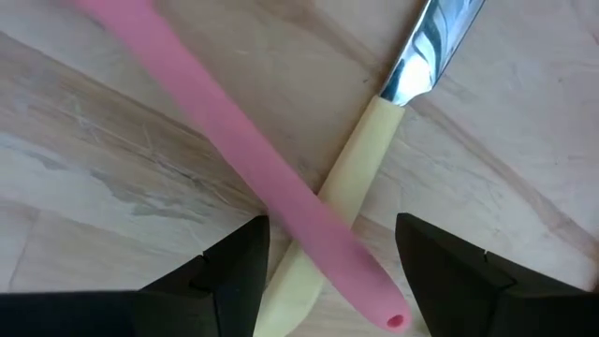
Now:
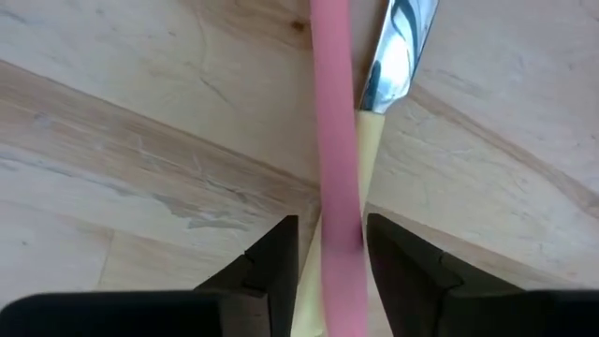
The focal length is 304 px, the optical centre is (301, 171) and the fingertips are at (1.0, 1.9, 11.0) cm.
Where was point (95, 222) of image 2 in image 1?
[14, 198]
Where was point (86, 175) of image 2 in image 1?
[4, 140]
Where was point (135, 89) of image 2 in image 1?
[73, 39]
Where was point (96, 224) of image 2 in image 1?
[15, 200]
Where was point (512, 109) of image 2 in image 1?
[499, 119]
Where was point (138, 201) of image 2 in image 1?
[71, 178]
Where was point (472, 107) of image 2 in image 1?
[459, 111]
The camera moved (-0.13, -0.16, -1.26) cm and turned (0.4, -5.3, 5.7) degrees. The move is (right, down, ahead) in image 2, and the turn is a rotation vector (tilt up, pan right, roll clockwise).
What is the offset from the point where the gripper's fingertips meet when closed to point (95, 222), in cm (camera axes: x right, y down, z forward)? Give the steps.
Same point in image 1: (14, 198)
Lens distortion: small
Corrected for the turn = (14, 198) rotated by (-0.4, 5.3, -5.7) degrees = (67, 223)
Disparity in x = 67 - 95 = -28 px
Pixels from centre = 67 - 301 = -234 px
Depth = (focal length × move right - pixels from centre × move ahead) / disparity = (304 × (-0.13) - (-234) × (-1.26)) / (-28) = (-39.52 - 294.84) / (-28) = -334.36 / (-28) = 11.9 cm
Right of the camera = (x - centre x) × depth / focal length = (95 - 301) × 11.9 / 304 = -8.1 cm
Down from the camera = (y - centre y) × depth / focal length = (222 - 171) × 11.9 / 304 = 2.0 cm
From the fingertips = (right, down, depth) - fingertips = (-8.1, 2.0, 11.9) - (1.0, 1.9, 11.0) = (-9.1, 0.1, 0.9) cm
Would closing now pinch that exact spot? no
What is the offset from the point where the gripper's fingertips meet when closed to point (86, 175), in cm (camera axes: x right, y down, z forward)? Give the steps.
Same point in image 1: (4, 140)
Lens distortion: small
Corrected for the turn = (4, 140) rotated by (-0.4, 5.3, -5.7) degrees = (53, 170)
Disparity in x = 53 - 86 = -33 px
Pixels from centre = 53 - 301 = -248 px
Depth = (focal length × move right - pixels from centre × move ahead) / disparity = (304 × (-0.13) - (-248) × (-1.26)) / (-33) = (-39.52 - 312.48) / (-33) = -352 / (-33) = 10.7 cm
Right of the camera = (x - centre x) × depth / focal length = (86 - 301) × 10.7 / 304 = -7.6 cm
Down from the camera = (y - centre y) × depth / focal length = (175 - 171) × 10.7 / 304 = 0.1 cm
From the fingertips = (right, down, depth) - fingertips = (-7.6, 0.1, 10.7) - (1.0, 1.9, 11.0) = (-8.6, -1.8, -0.3) cm
Would closing now pinch that exact spot? no
